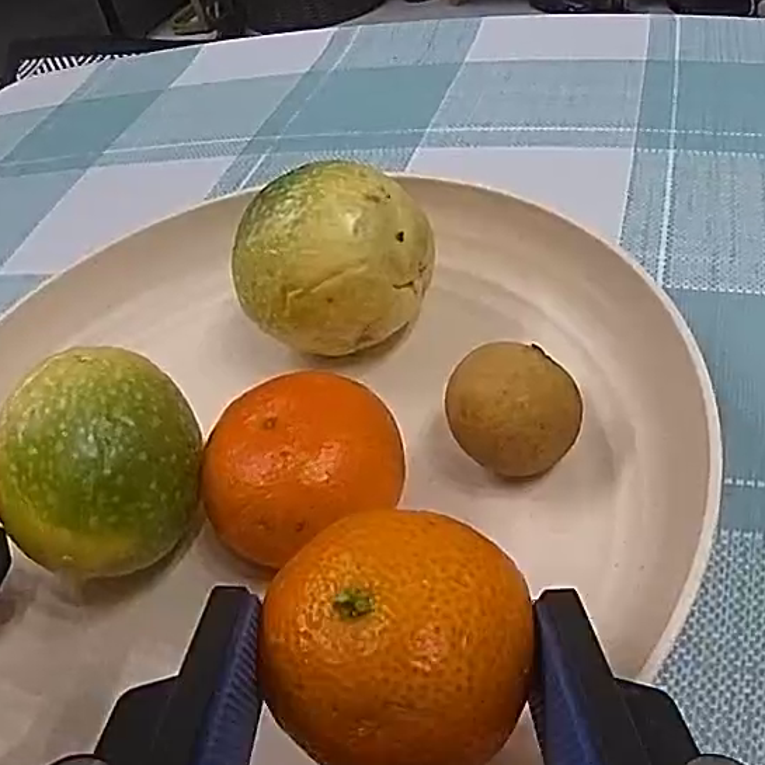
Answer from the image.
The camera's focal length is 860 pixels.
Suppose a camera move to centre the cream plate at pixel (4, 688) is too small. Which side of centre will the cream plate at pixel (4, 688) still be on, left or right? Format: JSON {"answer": "left"}
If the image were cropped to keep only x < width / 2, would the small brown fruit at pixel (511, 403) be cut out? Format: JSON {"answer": "yes"}
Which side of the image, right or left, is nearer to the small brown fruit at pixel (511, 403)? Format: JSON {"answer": "right"}
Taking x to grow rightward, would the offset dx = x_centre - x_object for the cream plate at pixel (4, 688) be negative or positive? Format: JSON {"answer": "positive"}
